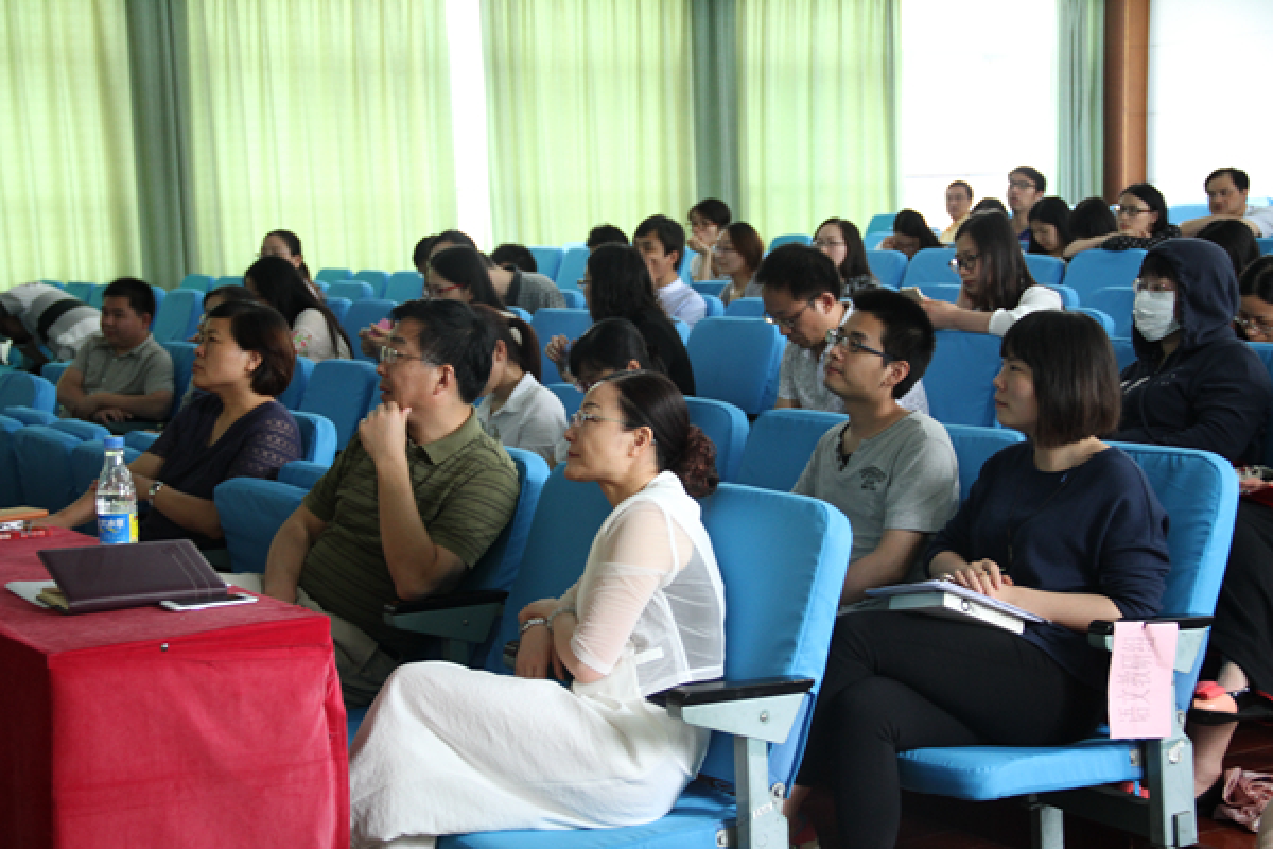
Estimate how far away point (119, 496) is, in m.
2.537
